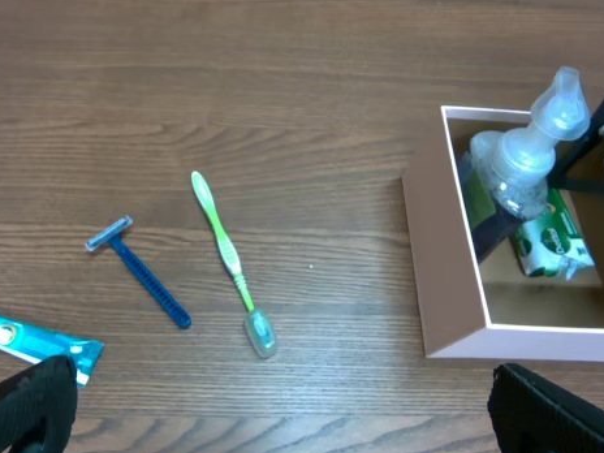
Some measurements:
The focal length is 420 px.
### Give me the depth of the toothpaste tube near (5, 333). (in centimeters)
30.7 centimeters

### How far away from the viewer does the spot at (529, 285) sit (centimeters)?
39.8 centimeters

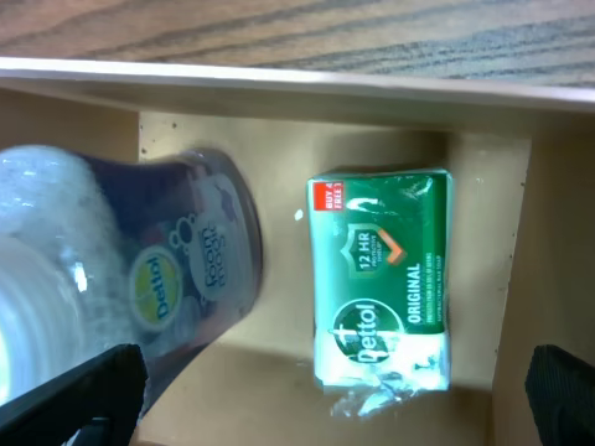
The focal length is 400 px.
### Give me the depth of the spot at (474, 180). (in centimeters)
16.4 centimeters

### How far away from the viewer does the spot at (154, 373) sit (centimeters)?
12.5 centimeters

